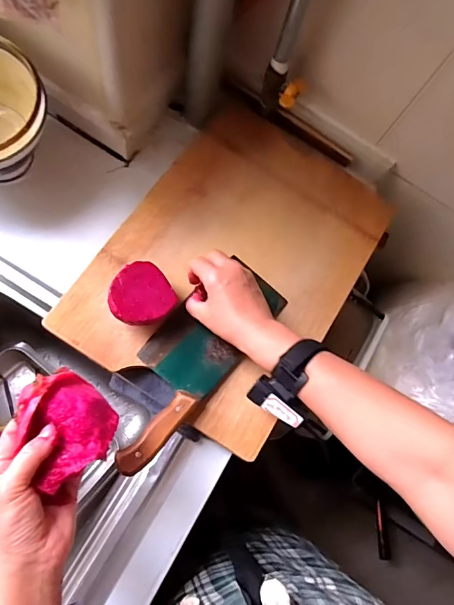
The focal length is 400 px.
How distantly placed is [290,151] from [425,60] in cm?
19.5

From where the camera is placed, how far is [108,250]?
0.534 metres

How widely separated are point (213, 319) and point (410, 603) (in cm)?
116.3

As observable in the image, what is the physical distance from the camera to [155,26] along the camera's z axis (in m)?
0.519

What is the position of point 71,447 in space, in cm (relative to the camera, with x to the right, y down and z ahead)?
(-13.9, 13.0, 34.8)

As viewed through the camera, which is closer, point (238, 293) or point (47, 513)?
point (47, 513)

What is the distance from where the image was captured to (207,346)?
19.95 inches

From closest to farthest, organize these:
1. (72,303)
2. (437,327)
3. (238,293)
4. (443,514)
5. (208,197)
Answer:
(443,514) → (238,293) → (72,303) → (208,197) → (437,327)

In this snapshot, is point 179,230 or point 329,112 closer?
point 179,230

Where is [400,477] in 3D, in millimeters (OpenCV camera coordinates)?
(148, 150, 335)

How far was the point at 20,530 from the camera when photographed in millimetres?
301

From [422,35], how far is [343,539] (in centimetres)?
127.9

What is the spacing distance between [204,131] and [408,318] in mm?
464

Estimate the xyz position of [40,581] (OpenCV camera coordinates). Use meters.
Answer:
(-0.148, 0.221, 0.299)

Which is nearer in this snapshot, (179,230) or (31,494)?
(31,494)

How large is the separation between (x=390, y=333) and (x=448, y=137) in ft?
1.049

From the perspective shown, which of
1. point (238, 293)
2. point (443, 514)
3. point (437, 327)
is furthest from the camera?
point (437, 327)

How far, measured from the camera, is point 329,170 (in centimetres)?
62.6

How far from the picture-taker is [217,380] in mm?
492

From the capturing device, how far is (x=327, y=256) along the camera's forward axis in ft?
1.930

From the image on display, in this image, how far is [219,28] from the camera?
1.666 ft

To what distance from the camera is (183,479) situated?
0.506m

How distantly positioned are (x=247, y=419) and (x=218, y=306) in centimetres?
15.2
